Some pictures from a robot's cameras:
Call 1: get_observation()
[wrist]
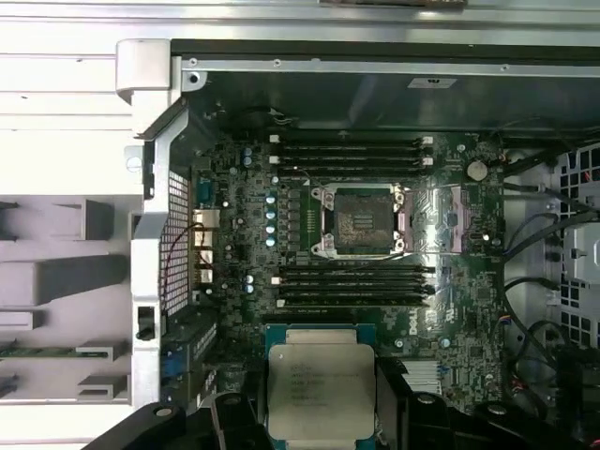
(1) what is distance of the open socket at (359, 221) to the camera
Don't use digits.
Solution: Thirty-seven centimetres
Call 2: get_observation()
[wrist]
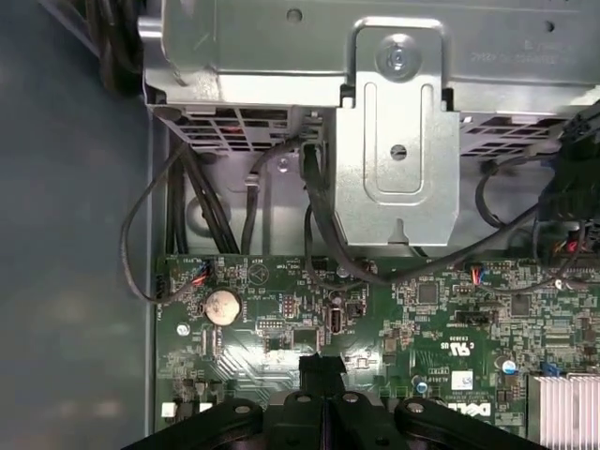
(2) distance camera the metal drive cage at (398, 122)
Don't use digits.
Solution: Fourteen centimetres
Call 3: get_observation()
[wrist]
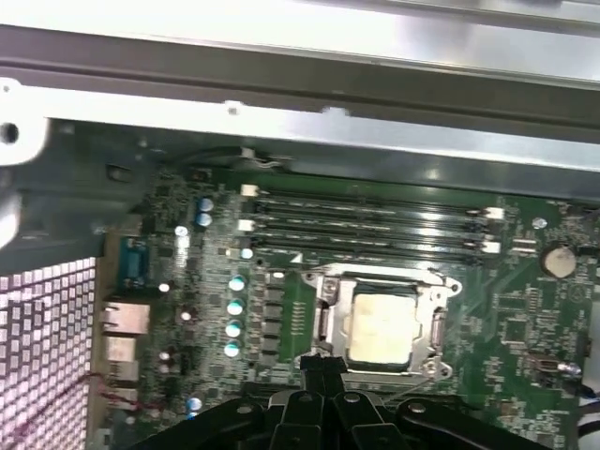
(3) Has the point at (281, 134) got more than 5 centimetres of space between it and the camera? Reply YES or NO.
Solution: YES
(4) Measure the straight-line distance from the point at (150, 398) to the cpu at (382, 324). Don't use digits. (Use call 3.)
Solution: Fifteen centimetres
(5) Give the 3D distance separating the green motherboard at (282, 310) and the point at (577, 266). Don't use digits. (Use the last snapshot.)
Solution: Twenty centimetres
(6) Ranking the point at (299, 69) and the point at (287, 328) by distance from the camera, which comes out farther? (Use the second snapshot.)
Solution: The point at (287, 328)
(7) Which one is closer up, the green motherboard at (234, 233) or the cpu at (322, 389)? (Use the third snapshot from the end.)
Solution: The cpu
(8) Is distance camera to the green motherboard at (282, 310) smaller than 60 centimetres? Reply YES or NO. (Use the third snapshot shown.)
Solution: YES
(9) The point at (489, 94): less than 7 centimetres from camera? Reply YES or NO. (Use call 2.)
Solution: NO
